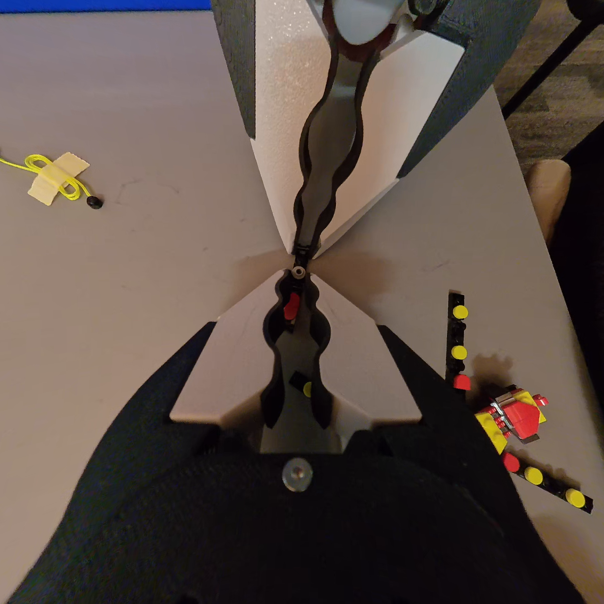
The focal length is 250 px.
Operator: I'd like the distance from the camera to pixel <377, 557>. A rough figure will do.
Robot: 4 cm
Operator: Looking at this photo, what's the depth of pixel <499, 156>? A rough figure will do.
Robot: 19 cm
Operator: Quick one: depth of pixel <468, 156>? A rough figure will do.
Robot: 18 cm
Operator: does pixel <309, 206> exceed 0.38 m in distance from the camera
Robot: No
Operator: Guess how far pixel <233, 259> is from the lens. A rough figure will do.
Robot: 15 cm
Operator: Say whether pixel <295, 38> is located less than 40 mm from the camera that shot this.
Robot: No
